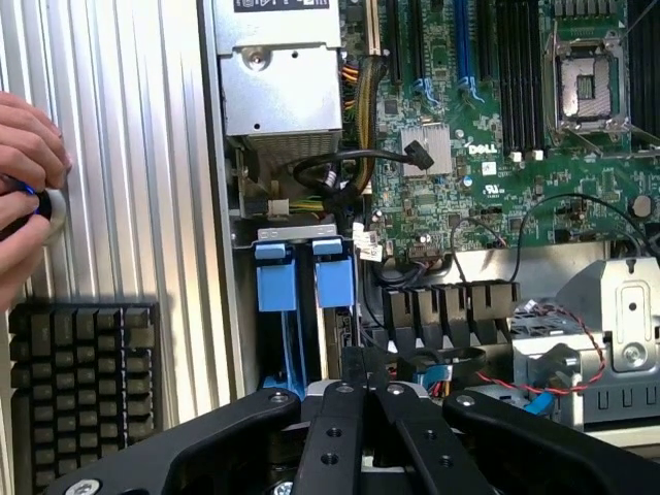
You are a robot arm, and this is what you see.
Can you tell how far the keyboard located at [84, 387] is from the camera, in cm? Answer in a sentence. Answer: I'd estimate 35.5 centimeters.
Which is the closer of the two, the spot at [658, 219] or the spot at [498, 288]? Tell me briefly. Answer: Going with the spot at [498, 288].
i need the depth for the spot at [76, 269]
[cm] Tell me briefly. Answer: About 38.3 centimeters from the camera.
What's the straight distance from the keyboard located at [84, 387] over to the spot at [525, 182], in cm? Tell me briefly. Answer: Roughly 44.4 centimeters.
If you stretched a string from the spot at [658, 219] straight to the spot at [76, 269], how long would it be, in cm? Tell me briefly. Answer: Estimated: 56.0 centimeters.
